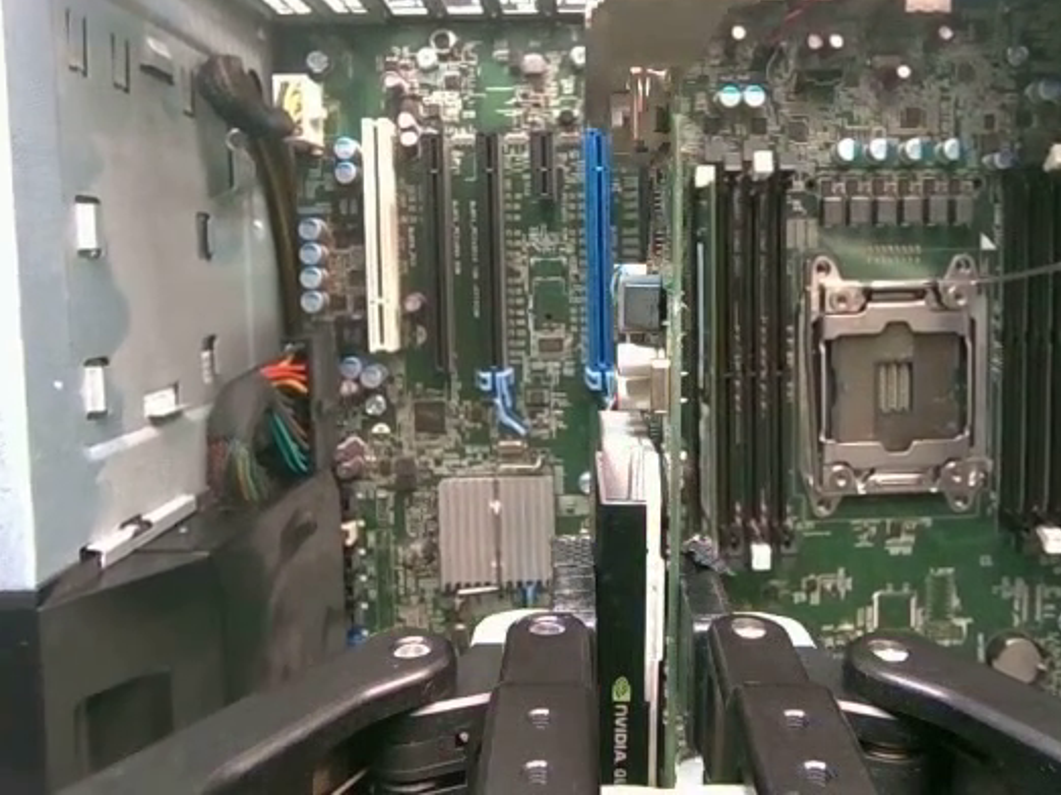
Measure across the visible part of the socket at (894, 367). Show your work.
Actual span ≈ 8.4 cm
Endpoints: (893, 282), (896, 496)
Span in the image = √((896 − 893)² + (496 − 282)²) = 214 px
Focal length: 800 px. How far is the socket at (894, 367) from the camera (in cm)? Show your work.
Distance from the camera = focal length × actual span ÷ span in the image = 800 × 8.4 ÷ 214 = 31.4 cm
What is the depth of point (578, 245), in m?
0.310
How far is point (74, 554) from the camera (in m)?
0.178
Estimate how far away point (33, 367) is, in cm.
16.8
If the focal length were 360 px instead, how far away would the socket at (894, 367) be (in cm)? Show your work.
Distance from the camera = focal length × actual span ÷ span in the image = 360 × 8.4 ÷ 214 = 14.1 cm
